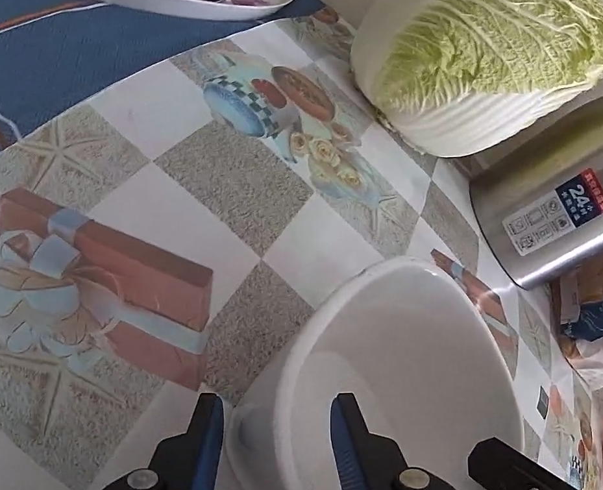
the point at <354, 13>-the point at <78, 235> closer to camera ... the point at <78, 235>
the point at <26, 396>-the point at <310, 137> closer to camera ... the point at <26, 396>
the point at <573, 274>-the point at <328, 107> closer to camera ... the point at <328, 107>
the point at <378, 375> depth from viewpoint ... 0.17 m
